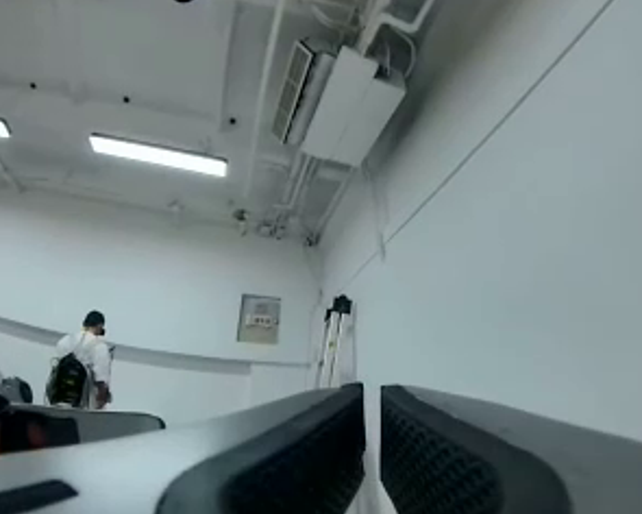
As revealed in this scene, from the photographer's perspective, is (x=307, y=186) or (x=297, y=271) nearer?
(x=307, y=186)

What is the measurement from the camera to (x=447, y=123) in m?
1.752

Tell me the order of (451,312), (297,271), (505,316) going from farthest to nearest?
(297,271)
(451,312)
(505,316)

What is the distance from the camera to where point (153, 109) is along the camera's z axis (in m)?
2.823

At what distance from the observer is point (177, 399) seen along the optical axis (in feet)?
10.906

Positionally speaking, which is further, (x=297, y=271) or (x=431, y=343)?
(x=297, y=271)

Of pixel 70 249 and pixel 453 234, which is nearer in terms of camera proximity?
pixel 453 234

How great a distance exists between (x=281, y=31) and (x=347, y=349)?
2.604m

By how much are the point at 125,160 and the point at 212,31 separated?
1.862 metres

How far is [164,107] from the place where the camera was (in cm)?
280.0

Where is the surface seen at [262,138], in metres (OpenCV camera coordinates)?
(-0.553, -1.067, 2.881)

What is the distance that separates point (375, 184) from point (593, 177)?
1.987 meters

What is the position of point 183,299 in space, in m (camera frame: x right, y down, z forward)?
(-1.542, 0.490, 3.657)

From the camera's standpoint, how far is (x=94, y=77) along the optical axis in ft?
8.188

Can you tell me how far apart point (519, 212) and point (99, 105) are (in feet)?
11.856

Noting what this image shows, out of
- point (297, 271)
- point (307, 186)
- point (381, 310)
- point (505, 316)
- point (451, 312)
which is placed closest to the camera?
point (505, 316)

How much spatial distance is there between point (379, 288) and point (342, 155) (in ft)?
3.532

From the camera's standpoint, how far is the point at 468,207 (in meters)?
1.488

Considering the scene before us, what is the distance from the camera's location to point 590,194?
83.9cm

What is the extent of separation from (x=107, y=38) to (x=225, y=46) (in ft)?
3.383

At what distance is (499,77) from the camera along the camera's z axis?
51.42 inches

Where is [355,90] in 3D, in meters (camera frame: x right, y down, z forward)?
(0.208, -1.077, 1.957)

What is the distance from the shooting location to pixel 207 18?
2.073 meters
